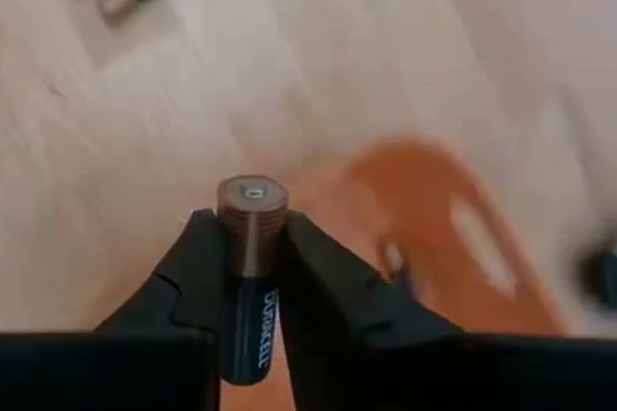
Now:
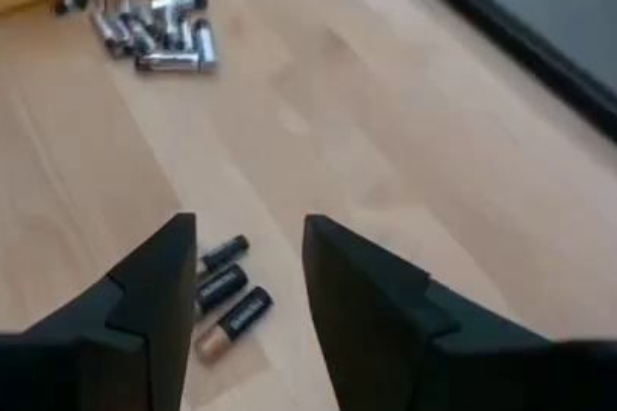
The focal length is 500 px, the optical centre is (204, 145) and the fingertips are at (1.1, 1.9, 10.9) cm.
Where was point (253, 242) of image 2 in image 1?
out of view
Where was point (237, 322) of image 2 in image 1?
out of view
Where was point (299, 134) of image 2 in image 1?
out of view
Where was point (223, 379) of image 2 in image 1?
[130, 38]
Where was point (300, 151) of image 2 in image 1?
out of view
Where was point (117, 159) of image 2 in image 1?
out of view
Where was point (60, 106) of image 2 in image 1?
out of view
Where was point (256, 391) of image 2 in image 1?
[163, 53]
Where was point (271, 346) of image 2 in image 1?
[183, 7]
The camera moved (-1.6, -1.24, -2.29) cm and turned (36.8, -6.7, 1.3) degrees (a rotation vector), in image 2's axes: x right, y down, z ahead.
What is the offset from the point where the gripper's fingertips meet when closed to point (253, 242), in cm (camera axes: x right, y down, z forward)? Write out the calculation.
Same point in image 1: out of view, so can't triangulate
Depth by eye ≈ 29.2 cm
Right of the camera = (x - centre x) × depth / focal length = (253 - 204) × 29.2 / 500 = 2.9 cm
Down from the camera = (y - centre y) × depth / focal length = (242 - 145) × 29.2 / 500 = 5.7 cm
From the fingertips = (right, down, depth) - fingertips = (2.9, 5.7, 29.2) - (1.1, 1.9, 10.9) = (1.8, 3.8, 18.3) cm
If I closed now, would that point be between the fingertips? no
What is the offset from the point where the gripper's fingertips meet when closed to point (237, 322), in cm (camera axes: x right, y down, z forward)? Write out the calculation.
Same point in image 1: out of view, so can't triangulate
Depth by eye ≈ 25.6 cm
Right of the camera = (x - centre x) × depth / focal length = (237 - 204) × 25.6 / 500 = 1.7 cm
Down from the camera = (y - centre y) × depth / focal length = (322 - 145) × 25.6 / 500 = 9.1 cm
From the fingertips = (right, down, depth) - fingertips = (1.7, 9.1, 25.6) - (1.1, 1.9, 10.9) = (0.6, 7.2, 14.7) cm
If I closed now, would that point be between the fingertips? no
